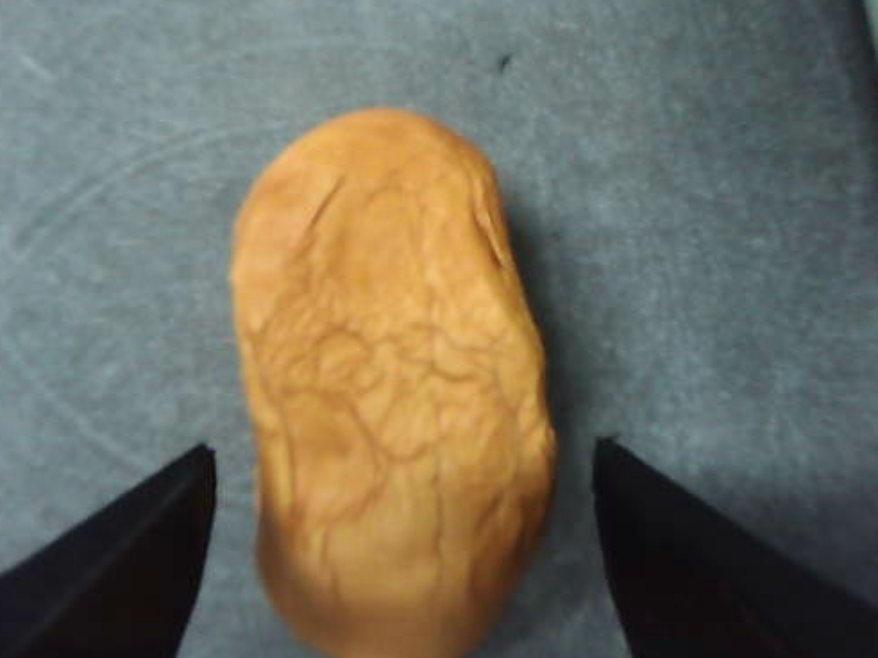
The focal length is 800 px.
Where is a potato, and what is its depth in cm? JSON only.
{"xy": [390, 340], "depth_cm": 11.8}
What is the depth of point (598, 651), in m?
0.15
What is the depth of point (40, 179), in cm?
16.7
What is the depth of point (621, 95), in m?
0.17
